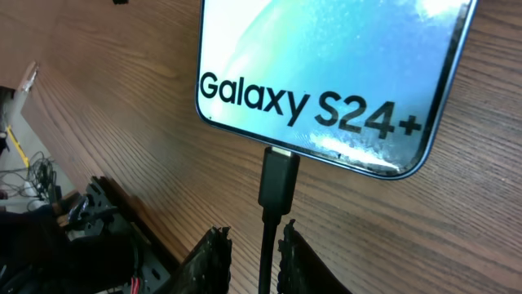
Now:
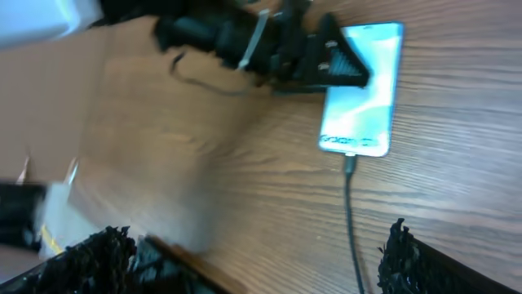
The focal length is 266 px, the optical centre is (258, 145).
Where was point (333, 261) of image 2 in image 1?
hidden
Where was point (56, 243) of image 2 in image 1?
[21, 150]
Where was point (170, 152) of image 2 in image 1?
[145, 85]
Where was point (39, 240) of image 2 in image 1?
[4, 138]
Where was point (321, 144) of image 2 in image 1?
hidden
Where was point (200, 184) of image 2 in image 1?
[174, 133]
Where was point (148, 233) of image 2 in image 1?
[104, 175]
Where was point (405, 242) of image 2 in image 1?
on the gripper
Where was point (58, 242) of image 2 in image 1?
[23, 150]
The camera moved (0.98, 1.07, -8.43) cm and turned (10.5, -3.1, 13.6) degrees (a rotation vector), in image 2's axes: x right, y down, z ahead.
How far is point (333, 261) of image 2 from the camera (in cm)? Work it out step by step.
Same point in image 1: hidden, so can't triangulate
Estimated depth ≈ 30.4 cm
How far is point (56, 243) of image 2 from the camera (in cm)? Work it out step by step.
Same point in image 1: (21, 150)
Lens distortion: small
With the camera's turn undone = (21, 150) rotated by (-10.5, 3.1, -13.6) degrees = (50, 252)
Shift in y = 252 − 243 = 9 px, too small to triangulate
Estimated depth ≈ 287.3 cm
